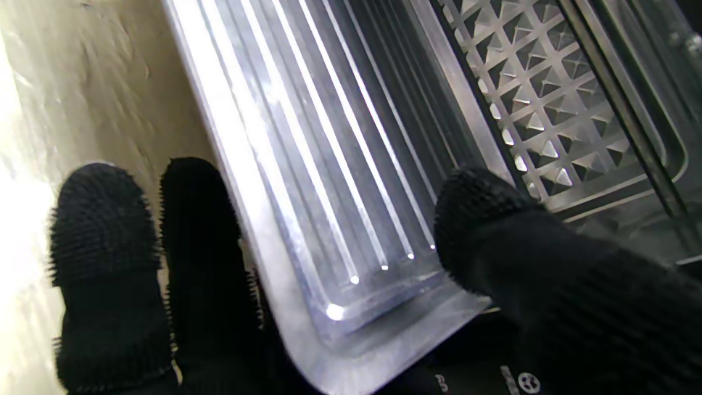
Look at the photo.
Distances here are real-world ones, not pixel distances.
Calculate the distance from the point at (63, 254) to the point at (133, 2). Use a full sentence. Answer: Taking depth into account, the point at (63, 254) and the point at (133, 2) are 17.9 centimetres apart.
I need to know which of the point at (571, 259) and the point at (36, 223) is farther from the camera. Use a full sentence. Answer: For the point at (571, 259) versus the point at (36, 223), the deeper object is the point at (36, 223).
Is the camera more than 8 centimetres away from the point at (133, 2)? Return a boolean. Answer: true
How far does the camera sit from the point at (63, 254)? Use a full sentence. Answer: The distance between the lens and the point at (63, 254) is 7.2 centimetres.
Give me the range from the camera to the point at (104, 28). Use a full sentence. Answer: Seen from the camera, the point at (104, 28) lies at a depth of 18.8 centimetres.
